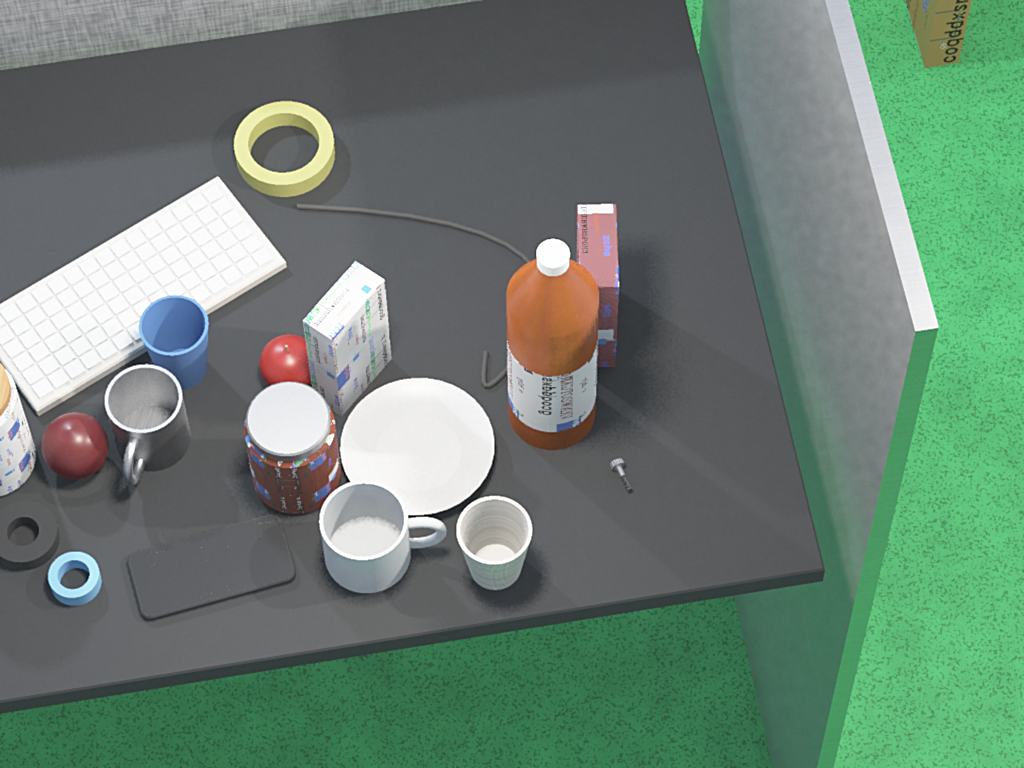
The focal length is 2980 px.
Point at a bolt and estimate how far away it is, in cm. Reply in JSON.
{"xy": [618, 468], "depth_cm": 297.9}
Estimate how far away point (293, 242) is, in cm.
312.0
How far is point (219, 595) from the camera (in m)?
2.917
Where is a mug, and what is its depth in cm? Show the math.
Location: (147, 420)
Opposite edges: (135, 366), (161, 469)
Size in pixels = sqrt((161 - 135)^2 + (469 - 366)^2) = 106 px
Physical size: about 10.8 cm
Distance = focal length * physical size / size in pixels = 2980 * 10.8 / 106 = 303.6 cm
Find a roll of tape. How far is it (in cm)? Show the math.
Location: (36, 548)
Opposite edges: (29, 569), (30, 501)
Size in pixels = sqrt((30 - 29)^2 + (569 - 501)^2) = 68 px
Physical size: about 7.0 cm
Distance = focal length * physical size / size in pixels = 2980 * 7.0 / 68 = 306.8 cm
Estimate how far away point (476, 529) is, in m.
2.913
